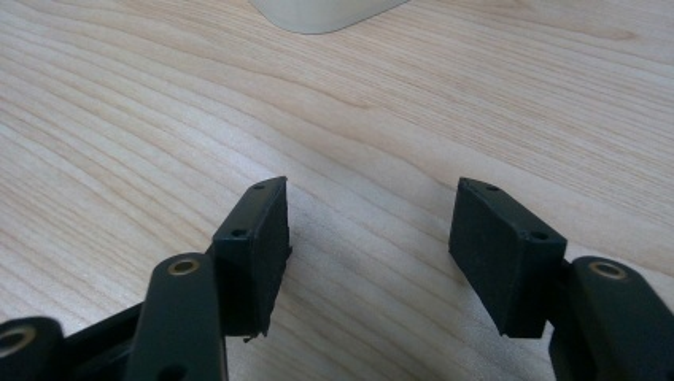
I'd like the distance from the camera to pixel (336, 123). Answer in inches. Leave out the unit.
5

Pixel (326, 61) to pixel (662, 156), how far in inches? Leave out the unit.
5

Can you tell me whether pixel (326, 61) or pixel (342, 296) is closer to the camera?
pixel (342, 296)

